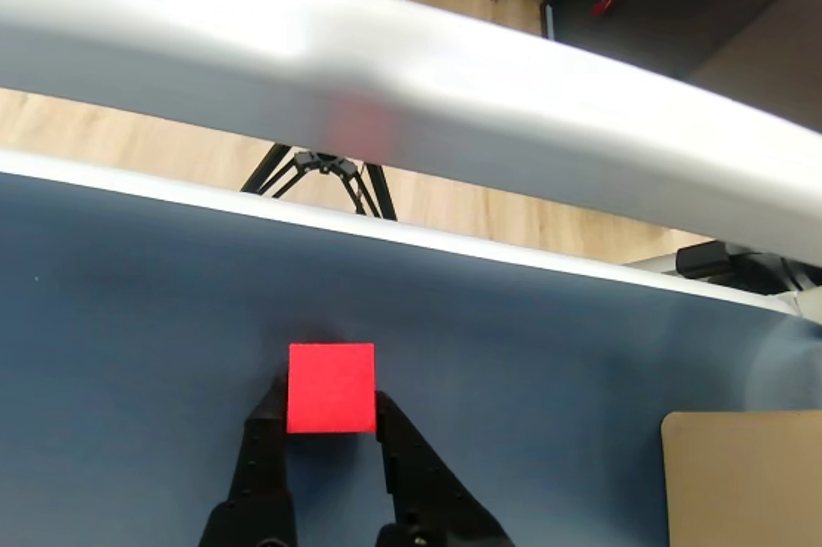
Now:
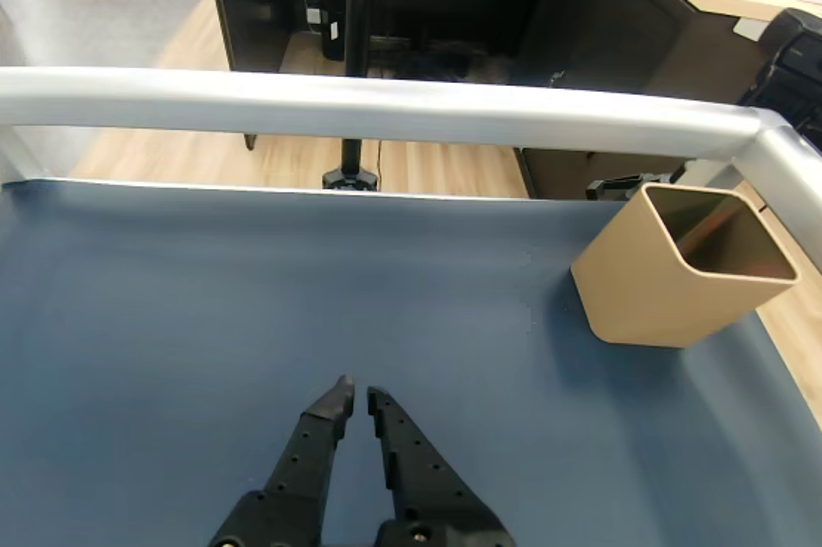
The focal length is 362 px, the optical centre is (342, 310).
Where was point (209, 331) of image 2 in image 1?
[11, 362]
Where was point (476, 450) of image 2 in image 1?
out of view
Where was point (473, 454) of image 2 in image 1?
out of view
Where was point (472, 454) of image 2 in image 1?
out of view
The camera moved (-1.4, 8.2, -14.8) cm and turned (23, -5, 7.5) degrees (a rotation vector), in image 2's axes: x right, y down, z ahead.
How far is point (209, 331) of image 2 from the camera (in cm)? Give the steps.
In image 1: (11, 362)
Lens distortion: small
Without the rotation = (11, 362) rotated by (-23, 5, -7.5) degrees = (34, 566)
Disparity in y = 566 − 331 = 235 px
Pixels from centre = 566 − 310 = 256 px
Depth = (focal length × move down − pixels from centre × move ahead) ÷ disparity = (362 × 8.2 − 256 × (-14.8)) ÷ 235 = (2968.4 − (-3788.8)) ÷ 235 = 6757.2 ÷ 235 = 28.8 cm
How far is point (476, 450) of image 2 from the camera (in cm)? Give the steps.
In image 1: out of view, so can't triangulate
Depth by eye ≈ 24.0 cm
